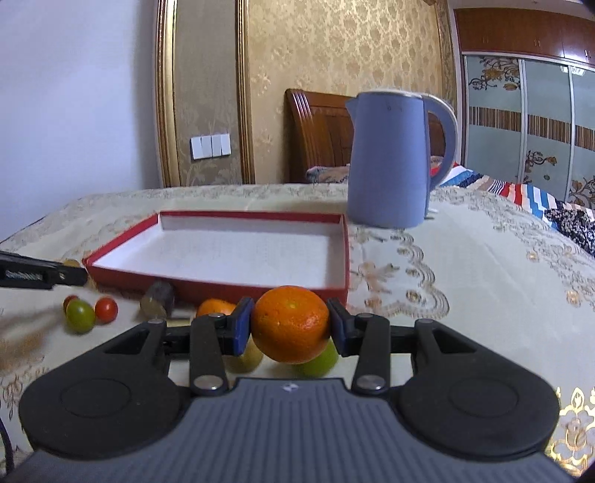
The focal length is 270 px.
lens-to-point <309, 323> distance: 0.114 m
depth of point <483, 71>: 2.317 m
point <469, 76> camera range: 2.514 m
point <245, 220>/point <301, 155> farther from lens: point <301, 155>
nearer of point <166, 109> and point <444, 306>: point <444, 306>
